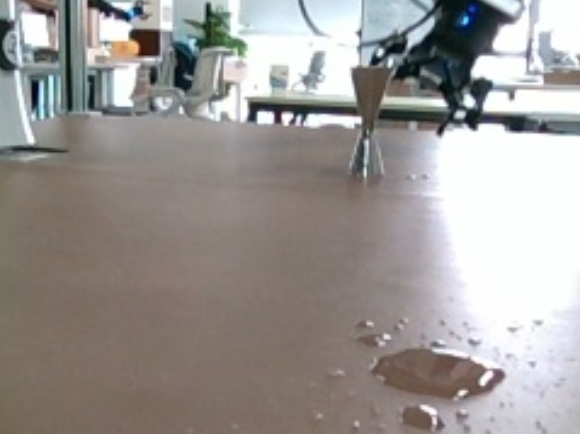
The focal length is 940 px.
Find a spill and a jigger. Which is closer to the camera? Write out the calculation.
Spill: at (440, 372), depth ≈ 40.4 cm
Jigger: at (370, 81), depth ≈ 94.7 cm
Compare the depths: 40.4 < 94.7
Answer: spill
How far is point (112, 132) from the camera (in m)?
1.434
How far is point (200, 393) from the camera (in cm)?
36.7
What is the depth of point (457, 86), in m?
1.018
